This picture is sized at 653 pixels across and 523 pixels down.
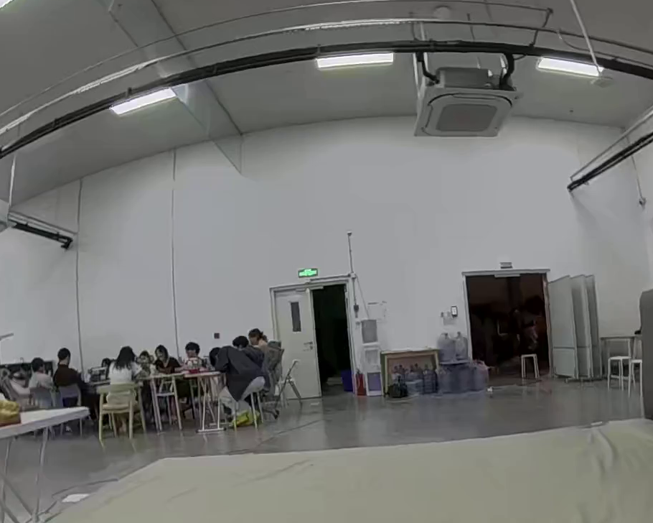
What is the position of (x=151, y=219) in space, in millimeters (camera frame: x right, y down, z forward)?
(-3553, -998, 8021)

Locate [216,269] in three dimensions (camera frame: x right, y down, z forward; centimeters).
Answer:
(-207.0, 9.2, 764.4)

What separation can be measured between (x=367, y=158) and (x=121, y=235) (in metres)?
5.125

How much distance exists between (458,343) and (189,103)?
227.62 inches

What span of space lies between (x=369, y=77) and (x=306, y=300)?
4.085m

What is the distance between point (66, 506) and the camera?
6.613 ft

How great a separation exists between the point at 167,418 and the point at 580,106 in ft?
30.102

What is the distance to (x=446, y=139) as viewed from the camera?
767.6 cm

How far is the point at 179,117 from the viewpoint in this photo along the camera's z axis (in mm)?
7287

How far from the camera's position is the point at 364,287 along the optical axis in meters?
7.256

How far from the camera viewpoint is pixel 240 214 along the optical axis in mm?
7817

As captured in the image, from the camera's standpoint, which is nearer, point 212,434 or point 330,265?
point 212,434

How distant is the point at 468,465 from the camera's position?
3.278 ft

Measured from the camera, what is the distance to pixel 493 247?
7151 millimetres

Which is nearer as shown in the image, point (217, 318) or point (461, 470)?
point (461, 470)

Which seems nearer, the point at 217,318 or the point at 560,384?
the point at 560,384

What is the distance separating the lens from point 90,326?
7.692 meters

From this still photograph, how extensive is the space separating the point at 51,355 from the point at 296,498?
9.090 meters

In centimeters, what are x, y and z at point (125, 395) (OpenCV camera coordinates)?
(-265.2, 155.5, 474.6)

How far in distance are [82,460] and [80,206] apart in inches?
257.94

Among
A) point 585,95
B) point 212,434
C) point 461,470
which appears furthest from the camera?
point 585,95

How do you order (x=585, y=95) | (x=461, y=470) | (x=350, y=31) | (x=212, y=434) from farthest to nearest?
(x=585, y=95) → (x=350, y=31) → (x=212, y=434) → (x=461, y=470)

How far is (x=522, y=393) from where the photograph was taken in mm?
5324
